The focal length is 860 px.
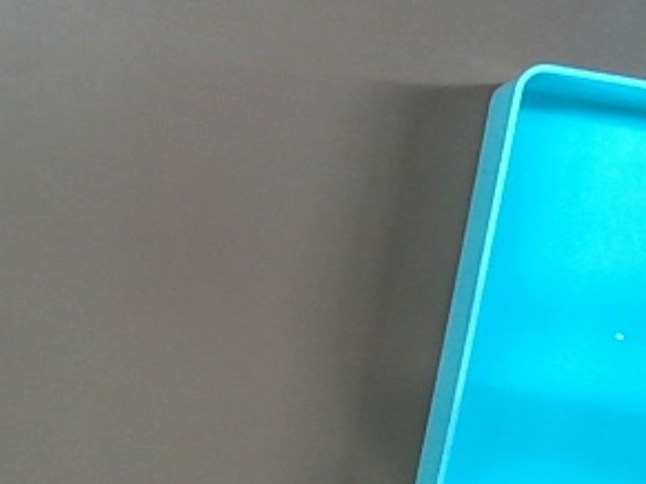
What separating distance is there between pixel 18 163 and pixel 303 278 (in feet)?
0.639

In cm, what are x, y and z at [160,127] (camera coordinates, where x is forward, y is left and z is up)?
(53.5, 10.2, 7.2)

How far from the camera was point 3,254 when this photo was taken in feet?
1.797

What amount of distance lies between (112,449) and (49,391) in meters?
0.057

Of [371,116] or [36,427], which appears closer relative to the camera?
[371,116]

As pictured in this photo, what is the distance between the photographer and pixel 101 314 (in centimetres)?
55.6

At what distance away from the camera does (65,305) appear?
0.555 metres

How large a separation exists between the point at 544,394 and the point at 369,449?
12.1 cm

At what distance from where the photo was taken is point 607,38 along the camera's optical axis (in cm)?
53.0

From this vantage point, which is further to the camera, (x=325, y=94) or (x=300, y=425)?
(x=300, y=425)

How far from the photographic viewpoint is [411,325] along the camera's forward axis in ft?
1.841

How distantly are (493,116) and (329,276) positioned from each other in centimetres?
14.4

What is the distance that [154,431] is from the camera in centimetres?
57.2

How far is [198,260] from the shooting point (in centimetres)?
55.1

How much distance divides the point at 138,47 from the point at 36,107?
0.075 meters

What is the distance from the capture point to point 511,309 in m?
0.559

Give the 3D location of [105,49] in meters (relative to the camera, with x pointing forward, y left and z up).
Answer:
(0.525, 0.135, 0.119)

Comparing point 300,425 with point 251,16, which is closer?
point 251,16

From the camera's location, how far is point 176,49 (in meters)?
0.526

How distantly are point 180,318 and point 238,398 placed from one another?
66 millimetres

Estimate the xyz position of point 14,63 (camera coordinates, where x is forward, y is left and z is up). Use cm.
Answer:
(52.5, 19.3, 11.2)
